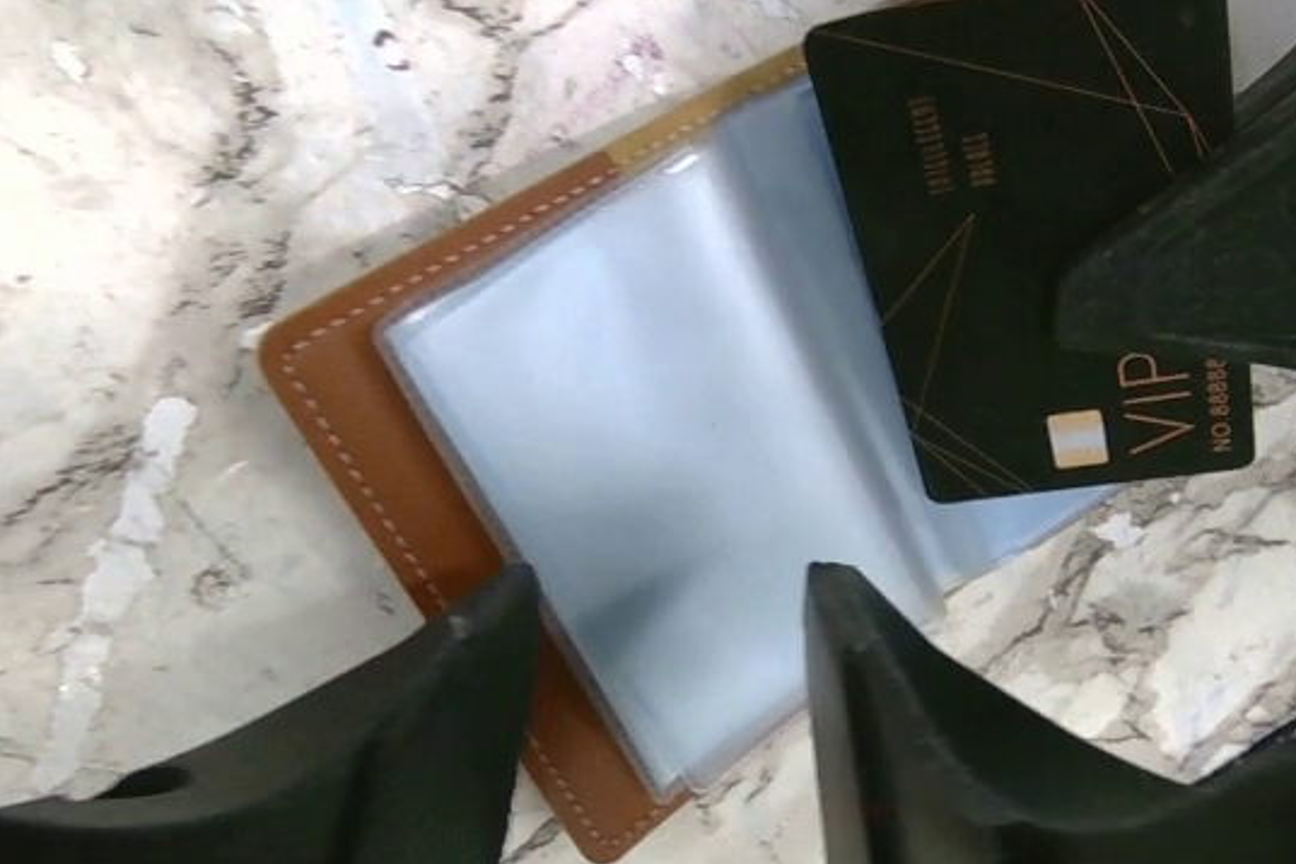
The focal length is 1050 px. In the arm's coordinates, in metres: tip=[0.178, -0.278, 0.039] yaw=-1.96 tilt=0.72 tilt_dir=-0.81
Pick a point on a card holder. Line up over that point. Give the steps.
Card holder: pixel (346, 392)
Going straight down, the gripper lands at: (630, 542)
Offset right in the image ≈ -0.041 m
Offset up in the image ≈ 0.026 m
Image right, in the arm's axes = (cos(yaw), sin(yaw)) = (cos(-1.96), sin(-1.96)) = (-0.379, -0.925)
Image up, in the arm's axes = (-sin(yaw), cos(yaw)) = (0.925, -0.379)
Move = offset right × image right + offset up × image up = -0.041 × (-0.379, -0.925) + 0.026 × (0.925, -0.379) = (0.040, 0.028) m
New position = tip + move = (0.178, -0.278) + (0.040, 0.028) = (0.218, -0.250) m
Distance to move = √(0.040² + 0.028²) = 0.049 m
Lined up already (within 0.02 m)? 0.049 ≥ 0.02, so no
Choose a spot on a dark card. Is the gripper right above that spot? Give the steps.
Dark card: pixel (1029, 90)
Going straight down, the gripper lands at: (630, 542)
Offset right in the image ≈ 0.050 m
Offset up in the image ≈ 0.068 m
Image right, in the arm's axes = (cos(yaw), sin(yaw)) = (cos(-1.96), sin(-1.96)) = (-0.379, -0.925)
Image up, in the arm's axes = (-sin(yaw), cos(yaw)) = (0.925, -0.379)
Move = offset right × image right + offset up × image up = 0.050 × (-0.379, -0.925) + 0.068 × (0.925, -0.379) = (0.044, -0.072) m
New position = tip + move = (0.178, -0.278) + (0.044, -0.072) = (0.222, -0.350) m
Distance to move = √(0.044² + (-0.072)²) = 0.084 m
Lined up (within 0.02 m)? 0.084 ≥ 0.02, so no
